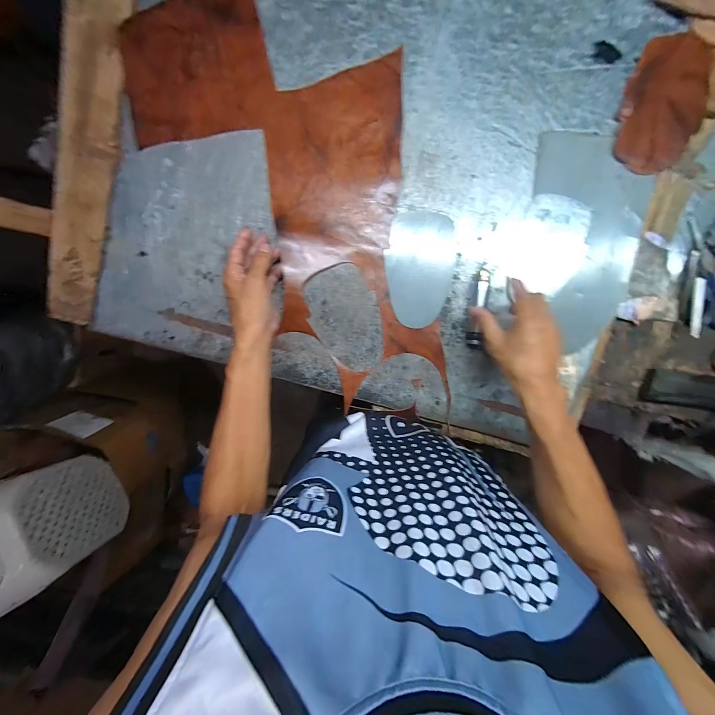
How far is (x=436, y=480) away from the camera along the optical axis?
1.067ft

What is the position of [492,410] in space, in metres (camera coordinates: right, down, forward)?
(0.215, 0.085, 0.484)

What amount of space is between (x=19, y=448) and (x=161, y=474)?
46.8cm

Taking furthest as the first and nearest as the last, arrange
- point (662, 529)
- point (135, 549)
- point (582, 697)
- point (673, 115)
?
point (662, 529) > point (135, 549) > point (673, 115) > point (582, 697)

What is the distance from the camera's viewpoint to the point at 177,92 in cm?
42.3

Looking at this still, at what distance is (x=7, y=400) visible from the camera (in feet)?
3.33

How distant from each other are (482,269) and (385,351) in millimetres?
185

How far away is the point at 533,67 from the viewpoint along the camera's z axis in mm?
413

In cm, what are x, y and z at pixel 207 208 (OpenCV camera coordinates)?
(-22.2, -22.0, 44.9)

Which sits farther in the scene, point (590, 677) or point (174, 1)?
point (174, 1)

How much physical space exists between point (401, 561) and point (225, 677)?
123mm

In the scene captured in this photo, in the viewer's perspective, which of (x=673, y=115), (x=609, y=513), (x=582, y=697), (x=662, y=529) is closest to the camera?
(x=582, y=697)

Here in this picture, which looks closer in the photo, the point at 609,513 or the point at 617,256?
the point at 609,513

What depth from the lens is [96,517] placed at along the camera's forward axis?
0.87 metres

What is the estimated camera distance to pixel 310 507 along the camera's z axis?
0.860ft

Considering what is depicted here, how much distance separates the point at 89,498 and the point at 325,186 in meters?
1.08

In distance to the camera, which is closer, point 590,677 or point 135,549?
point 590,677

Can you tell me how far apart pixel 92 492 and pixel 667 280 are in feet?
4.70

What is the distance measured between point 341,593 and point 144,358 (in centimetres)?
176.3

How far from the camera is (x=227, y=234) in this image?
45.6 cm

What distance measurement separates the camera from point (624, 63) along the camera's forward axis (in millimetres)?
408

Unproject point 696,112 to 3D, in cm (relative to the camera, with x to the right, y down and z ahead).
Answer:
(43.9, -31.7, 39.4)

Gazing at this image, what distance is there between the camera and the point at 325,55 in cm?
41.4
